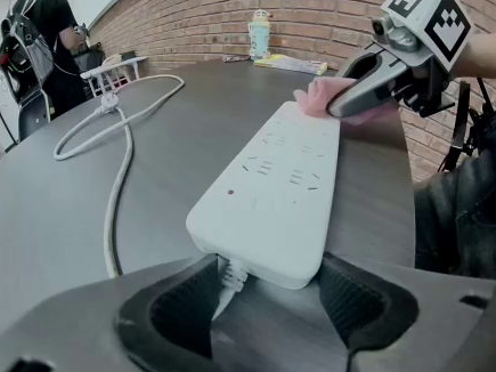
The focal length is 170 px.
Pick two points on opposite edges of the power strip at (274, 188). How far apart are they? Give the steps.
Real span ~ 7.4 cm
Edges: (225, 169), (330, 211)
Span in pixels = sqrt((330 - 225)**2 + (211 - 169)**2) = 113 px
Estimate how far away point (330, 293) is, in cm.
7.5
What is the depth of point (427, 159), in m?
0.641
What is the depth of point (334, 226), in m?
0.132
